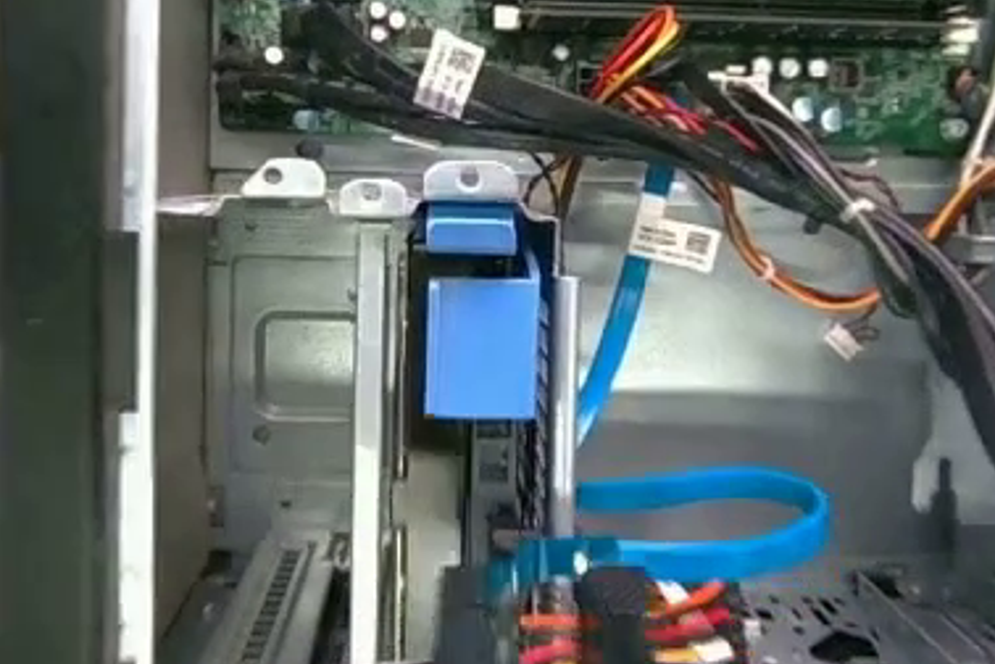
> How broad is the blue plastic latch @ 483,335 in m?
~0.02 metres
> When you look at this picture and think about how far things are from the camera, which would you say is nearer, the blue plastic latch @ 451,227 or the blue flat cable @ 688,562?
the blue plastic latch
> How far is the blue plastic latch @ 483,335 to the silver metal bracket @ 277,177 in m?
~0.05 metres
